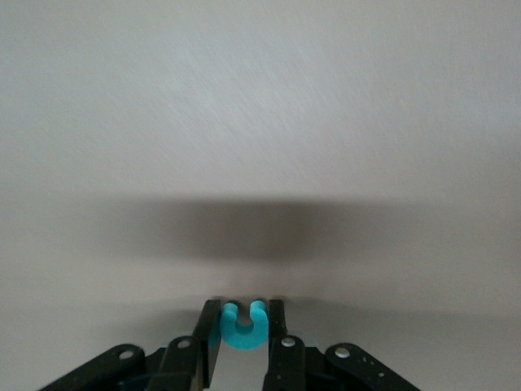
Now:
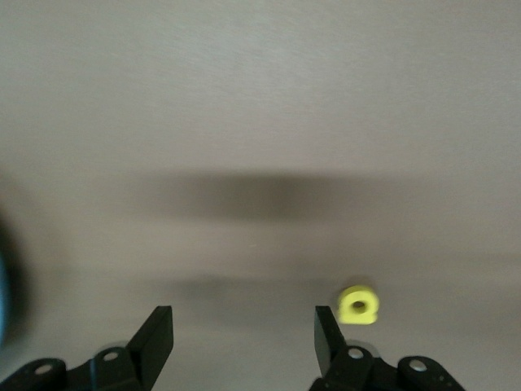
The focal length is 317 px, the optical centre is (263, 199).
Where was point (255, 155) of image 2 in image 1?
[172, 216]
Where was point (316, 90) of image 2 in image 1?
[248, 138]
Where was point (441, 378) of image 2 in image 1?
on the gripper
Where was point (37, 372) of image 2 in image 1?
on the gripper
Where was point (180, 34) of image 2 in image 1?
[78, 67]
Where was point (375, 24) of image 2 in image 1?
[319, 63]
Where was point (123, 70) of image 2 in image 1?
[4, 107]
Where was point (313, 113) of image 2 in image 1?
[245, 167]
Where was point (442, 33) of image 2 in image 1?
[399, 76]
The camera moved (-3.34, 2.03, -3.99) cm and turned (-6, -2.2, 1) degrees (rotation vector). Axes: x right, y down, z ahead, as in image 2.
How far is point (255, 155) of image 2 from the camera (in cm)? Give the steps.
Same point in image 1: (172, 216)
Lens distortion: small
Corrected for the turn = (172, 216) rotated by (6, 2.2, -1) degrees = (185, 184)
Shift in x = 185 - 255 = -70 px
Pixels from centre = 185 - 263 = -78 px
Depth = (focal length * move right - pixels from centre * move ahead) / shift = (317 * (-3.34) - (-78) * (-3.99)) / (-70) = (-1058.78 - 311.22) / (-70) = -1370 / (-70) = 19.6 cm
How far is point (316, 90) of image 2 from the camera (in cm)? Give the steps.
Same point in image 1: (248, 138)
Lens distortion: small
Corrected for the turn = (248, 138) rotated by (6, 2.2, -1) degrees = (259, 103)
Shift in x = 259 - 316 = -57 px
Pixels from centre = 259 - 263 = -4 px
Depth = (focal length * move right - pixels from centre * move ahead) / shift = (317 * (-3.34) - (-4) * (-3.99)) / (-57) = (-1058.78 - 15.96) / (-57) = -1074.74 / (-57) = 18.9 cm
